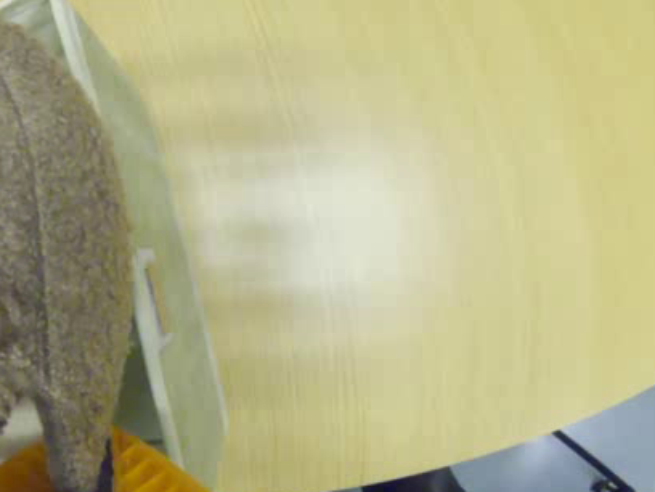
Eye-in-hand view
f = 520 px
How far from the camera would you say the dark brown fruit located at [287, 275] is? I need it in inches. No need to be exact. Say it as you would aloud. no dark brown fruit in view
Point to a wooden table. [400, 121]
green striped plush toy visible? no
What distance is there between the spot at pixel [166, 5] and the spot at pixel [426, 4]? I need it in inches. No need to be exact. Say it as you would aloud. eight inches
